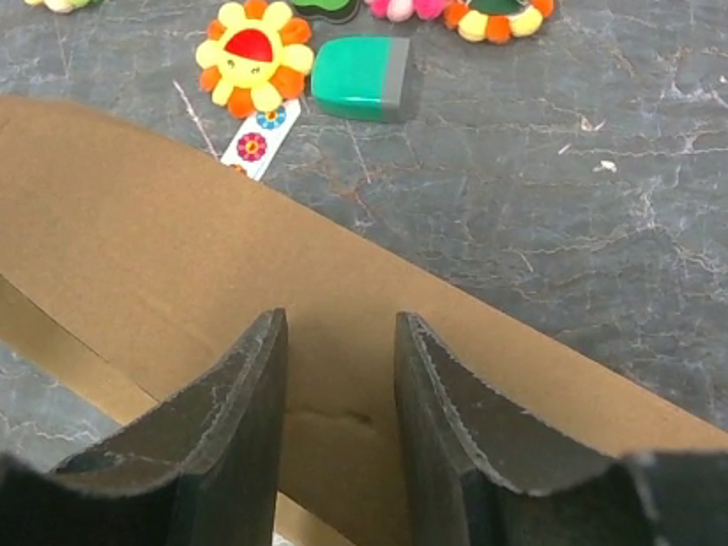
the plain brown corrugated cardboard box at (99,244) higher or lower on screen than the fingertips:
higher
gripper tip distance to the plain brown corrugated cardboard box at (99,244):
60 mm
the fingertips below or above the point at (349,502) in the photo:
above
